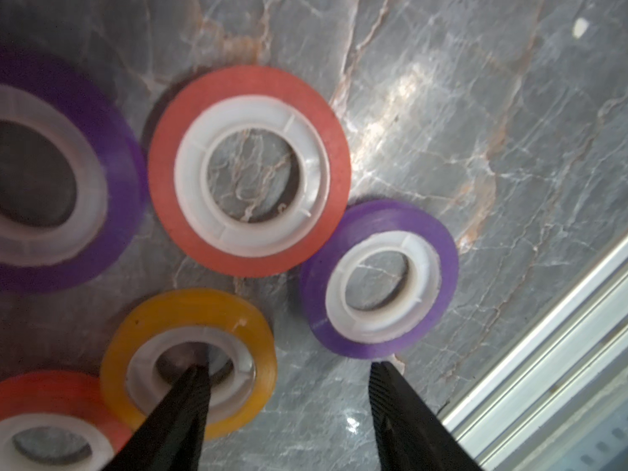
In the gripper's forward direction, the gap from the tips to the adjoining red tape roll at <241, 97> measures 9 millimeters.
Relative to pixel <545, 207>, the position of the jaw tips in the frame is lower.
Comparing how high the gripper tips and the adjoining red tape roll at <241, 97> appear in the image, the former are lower.
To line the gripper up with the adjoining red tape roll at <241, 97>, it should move 11 millimeters to the left and 81 millimeters up.
